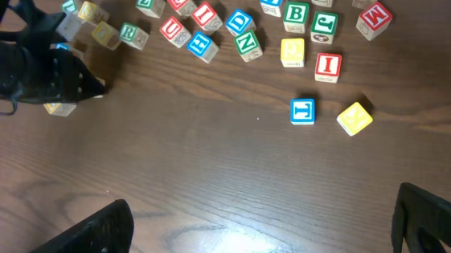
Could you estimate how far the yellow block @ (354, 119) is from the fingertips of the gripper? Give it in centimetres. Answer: 25.7
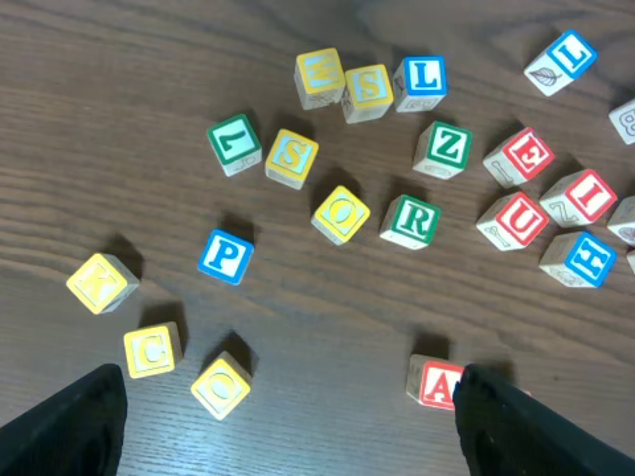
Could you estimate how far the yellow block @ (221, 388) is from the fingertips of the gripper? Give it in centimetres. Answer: 20.4
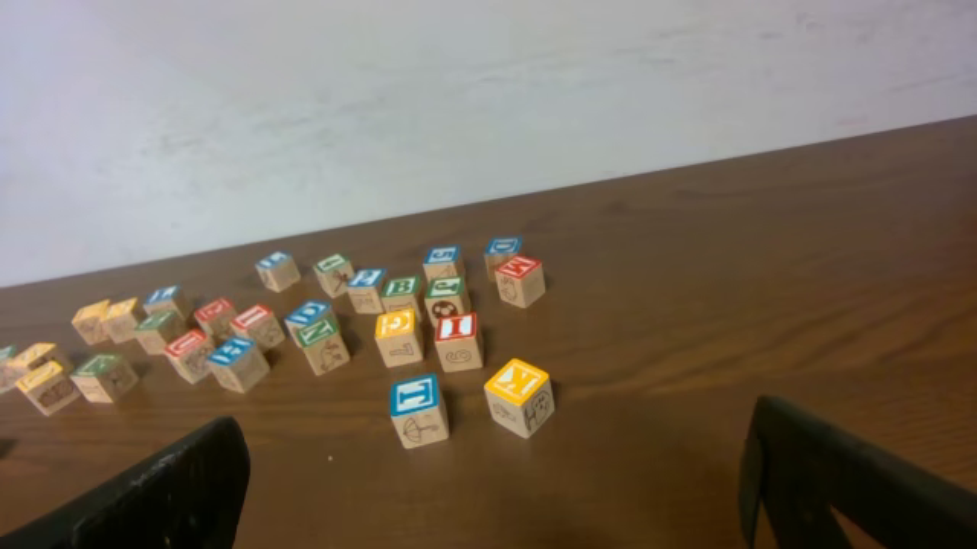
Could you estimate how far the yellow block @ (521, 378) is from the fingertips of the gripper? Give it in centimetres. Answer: 21.1
